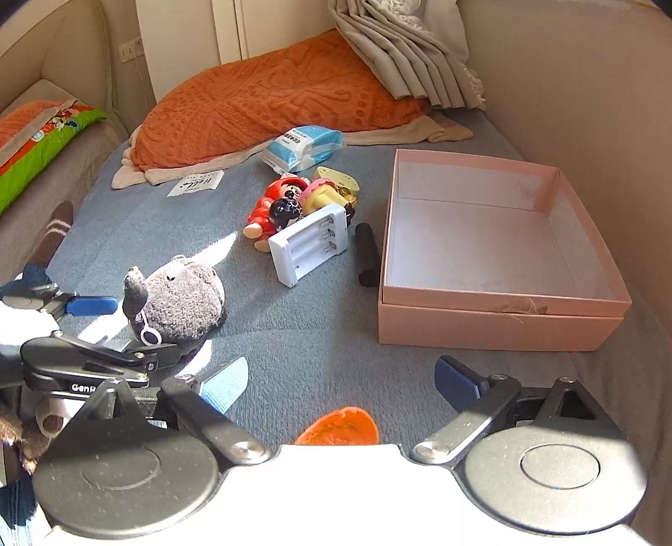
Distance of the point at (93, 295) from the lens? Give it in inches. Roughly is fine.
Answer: Approximately 12in.
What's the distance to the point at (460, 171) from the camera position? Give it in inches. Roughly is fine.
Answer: It's roughly 12in from the lens.
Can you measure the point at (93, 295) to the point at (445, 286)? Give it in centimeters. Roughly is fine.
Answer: 40cm
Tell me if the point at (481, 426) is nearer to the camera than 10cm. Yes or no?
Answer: Yes
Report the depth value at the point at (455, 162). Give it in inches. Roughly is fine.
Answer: 12in.
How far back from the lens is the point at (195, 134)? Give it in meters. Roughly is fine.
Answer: 0.49m, roughly.
